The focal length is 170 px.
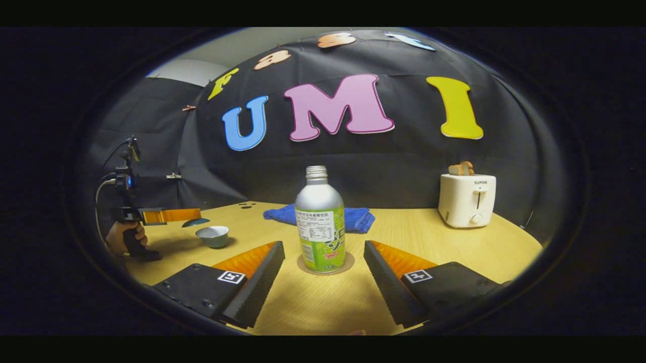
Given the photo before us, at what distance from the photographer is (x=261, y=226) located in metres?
0.452

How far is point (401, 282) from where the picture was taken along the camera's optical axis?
7.4 cm

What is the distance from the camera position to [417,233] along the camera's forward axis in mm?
311

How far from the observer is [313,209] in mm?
198

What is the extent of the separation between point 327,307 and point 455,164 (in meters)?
0.544

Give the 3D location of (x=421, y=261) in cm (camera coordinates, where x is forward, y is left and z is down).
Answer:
(9.4, -7.5, 6.6)

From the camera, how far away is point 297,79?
495mm

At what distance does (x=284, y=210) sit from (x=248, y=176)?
1.107 feet

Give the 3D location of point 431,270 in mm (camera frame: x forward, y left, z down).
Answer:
(72, -69, 61)

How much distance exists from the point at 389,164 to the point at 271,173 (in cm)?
47.4

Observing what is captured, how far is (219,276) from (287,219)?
0.411m

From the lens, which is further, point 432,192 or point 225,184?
point 225,184

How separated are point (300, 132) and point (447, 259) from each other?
0.599 metres

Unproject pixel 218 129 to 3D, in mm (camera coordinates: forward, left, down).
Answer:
(724, 601, -360)

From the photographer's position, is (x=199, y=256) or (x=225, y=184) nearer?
(x=199, y=256)

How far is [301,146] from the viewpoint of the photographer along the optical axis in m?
0.578

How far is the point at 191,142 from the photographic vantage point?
78.9 cm

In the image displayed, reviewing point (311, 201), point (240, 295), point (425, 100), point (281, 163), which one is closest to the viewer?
point (240, 295)

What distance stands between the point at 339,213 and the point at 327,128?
0.406 metres

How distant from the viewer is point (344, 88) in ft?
1.476

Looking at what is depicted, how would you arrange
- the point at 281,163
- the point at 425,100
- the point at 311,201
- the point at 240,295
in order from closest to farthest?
1. the point at 240,295
2. the point at 311,201
3. the point at 425,100
4. the point at 281,163

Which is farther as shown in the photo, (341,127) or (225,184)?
(225,184)

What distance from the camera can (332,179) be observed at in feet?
1.889
